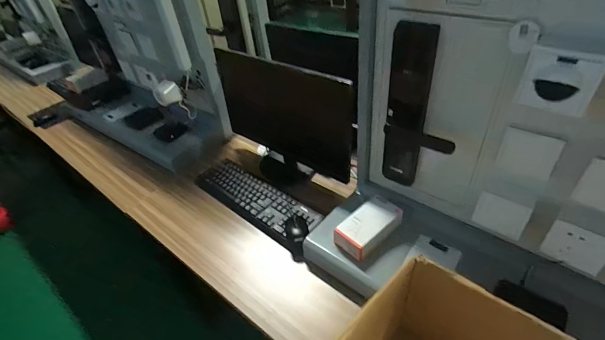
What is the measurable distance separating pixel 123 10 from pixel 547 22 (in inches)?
49.16

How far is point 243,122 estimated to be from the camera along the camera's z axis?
1.252 m

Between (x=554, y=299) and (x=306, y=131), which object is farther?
(x=306, y=131)

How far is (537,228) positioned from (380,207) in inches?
12.35

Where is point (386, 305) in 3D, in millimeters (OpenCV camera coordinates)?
(138, 224, 548)

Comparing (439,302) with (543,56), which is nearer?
(543,56)

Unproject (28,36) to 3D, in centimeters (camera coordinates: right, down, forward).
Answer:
(-175.0, -85.4, 214.6)

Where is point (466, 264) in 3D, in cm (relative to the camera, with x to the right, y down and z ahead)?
(35.8, 20.7, 73.3)

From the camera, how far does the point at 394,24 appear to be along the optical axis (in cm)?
62.3

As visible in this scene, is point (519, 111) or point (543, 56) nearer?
point (543, 56)

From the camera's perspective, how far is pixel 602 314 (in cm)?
58.0

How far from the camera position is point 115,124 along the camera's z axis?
1.397 metres

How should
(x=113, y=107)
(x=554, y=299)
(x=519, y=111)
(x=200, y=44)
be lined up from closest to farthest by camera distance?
(x=519, y=111) < (x=554, y=299) < (x=200, y=44) < (x=113, y=107)

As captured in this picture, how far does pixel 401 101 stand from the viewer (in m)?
0.713

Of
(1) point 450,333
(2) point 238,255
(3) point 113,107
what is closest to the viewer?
(1) point 450,333

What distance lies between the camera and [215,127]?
127.4 cm

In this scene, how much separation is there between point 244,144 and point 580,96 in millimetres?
995

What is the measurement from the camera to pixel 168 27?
107.7 centimetres

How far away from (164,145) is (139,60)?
0.415m

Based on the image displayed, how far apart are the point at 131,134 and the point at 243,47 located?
0.575 m

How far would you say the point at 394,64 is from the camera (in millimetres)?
671

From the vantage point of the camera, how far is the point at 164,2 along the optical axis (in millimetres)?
1018

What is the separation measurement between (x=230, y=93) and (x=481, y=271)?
934mm
